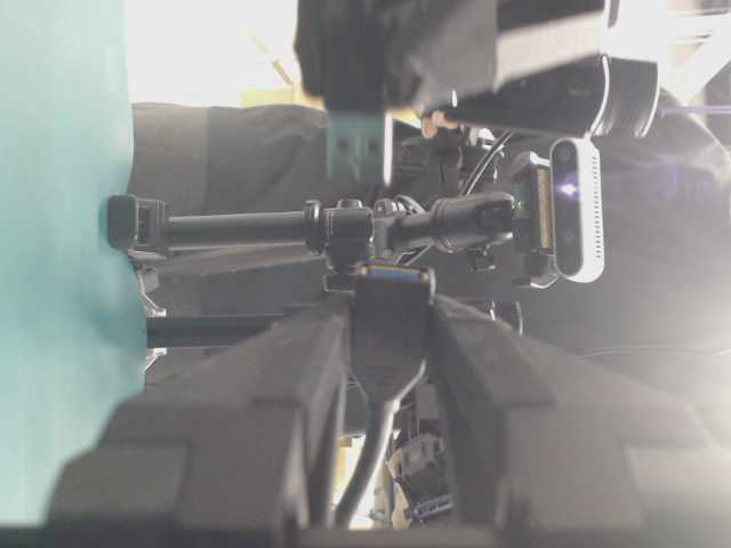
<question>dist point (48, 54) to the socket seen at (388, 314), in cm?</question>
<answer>My estimate is 33.8 cm.</answer>
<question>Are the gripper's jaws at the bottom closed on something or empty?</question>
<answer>The jaws are closed on a dark connector with a cable.</answer>
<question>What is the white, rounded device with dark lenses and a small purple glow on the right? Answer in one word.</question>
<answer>Camera</answer>
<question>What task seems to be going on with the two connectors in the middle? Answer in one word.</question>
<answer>Plugging</answer>
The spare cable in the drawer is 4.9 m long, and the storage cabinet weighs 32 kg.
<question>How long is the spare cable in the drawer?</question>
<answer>The spare cable in the drawer is 4.9 m long.</answer>
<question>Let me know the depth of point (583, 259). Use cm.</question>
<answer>It's about 44.3 cm away.</answer>
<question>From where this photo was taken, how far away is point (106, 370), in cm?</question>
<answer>Roughly 45.2 cm.</answer>
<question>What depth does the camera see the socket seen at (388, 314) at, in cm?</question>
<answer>Looks like 15.7 cm.</answer>
